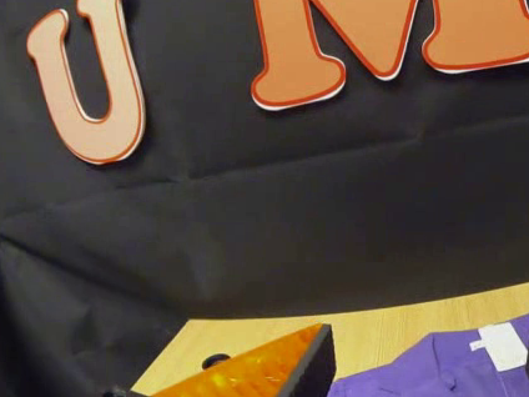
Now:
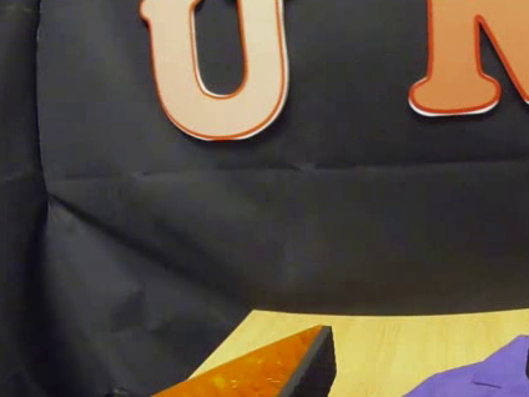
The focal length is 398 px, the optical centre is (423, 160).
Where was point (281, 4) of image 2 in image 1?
[123, 22]
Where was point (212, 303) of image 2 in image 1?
[153, 317]
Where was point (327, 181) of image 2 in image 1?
[204, 189]
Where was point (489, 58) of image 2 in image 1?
[327, 36]
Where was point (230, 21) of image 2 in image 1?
[90, 47]
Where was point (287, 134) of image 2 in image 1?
[157, 148]
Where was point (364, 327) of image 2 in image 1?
[283, 330]
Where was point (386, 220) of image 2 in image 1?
[269, 222]
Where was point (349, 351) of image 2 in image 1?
hidden
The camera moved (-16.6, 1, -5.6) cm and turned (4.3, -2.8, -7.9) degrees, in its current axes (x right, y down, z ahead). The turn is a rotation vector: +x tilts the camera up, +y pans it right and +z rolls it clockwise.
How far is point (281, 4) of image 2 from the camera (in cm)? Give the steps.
Same point in image 1: (123, 22)
Lens distortion: too large to triangulate
Depth by eye ≈ 52.6 cm
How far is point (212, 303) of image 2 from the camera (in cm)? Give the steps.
Same point in image 1: (153, 317)
Lens distortion: too large to triangulate
Depth by eye ≈ 72.7 cm
